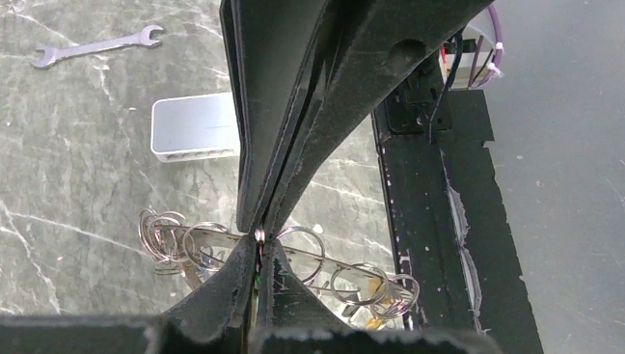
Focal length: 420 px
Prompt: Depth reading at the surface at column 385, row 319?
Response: 374 mm

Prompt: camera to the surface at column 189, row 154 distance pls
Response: 450 mm

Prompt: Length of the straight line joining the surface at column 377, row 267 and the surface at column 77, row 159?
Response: 355 mm

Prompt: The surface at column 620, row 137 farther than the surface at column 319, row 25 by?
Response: 394 mm

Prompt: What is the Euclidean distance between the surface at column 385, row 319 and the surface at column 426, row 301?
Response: 55 mm

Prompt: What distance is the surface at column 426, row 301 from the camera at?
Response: 405 mm

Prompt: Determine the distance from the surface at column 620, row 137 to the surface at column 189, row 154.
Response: 469 mm

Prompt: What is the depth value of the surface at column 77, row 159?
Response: 460 mm

